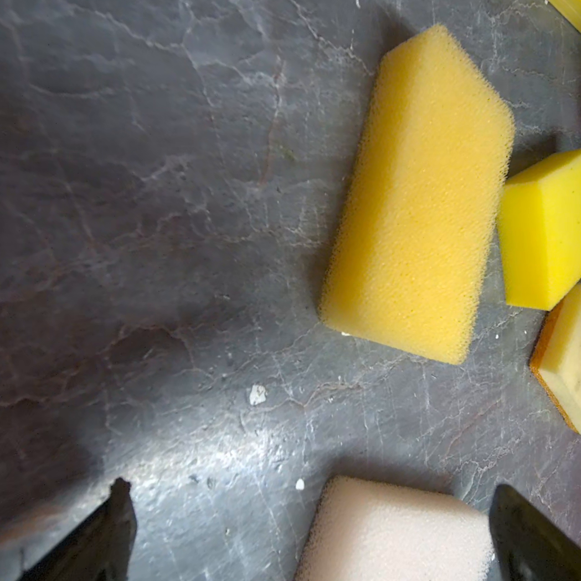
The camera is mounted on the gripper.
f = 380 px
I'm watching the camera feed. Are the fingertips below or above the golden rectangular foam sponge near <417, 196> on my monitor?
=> Below.
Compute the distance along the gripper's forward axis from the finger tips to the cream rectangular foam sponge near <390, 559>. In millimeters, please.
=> Approximately 28mm.
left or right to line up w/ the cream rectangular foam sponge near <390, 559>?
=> Right.
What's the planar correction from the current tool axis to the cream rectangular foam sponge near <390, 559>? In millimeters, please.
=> Right by 32mm, down by 68mm.
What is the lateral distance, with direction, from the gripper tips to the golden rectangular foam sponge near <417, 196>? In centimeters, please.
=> Right by 4.1cm.
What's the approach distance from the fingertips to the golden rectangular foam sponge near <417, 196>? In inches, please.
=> Approximately 3.1in.
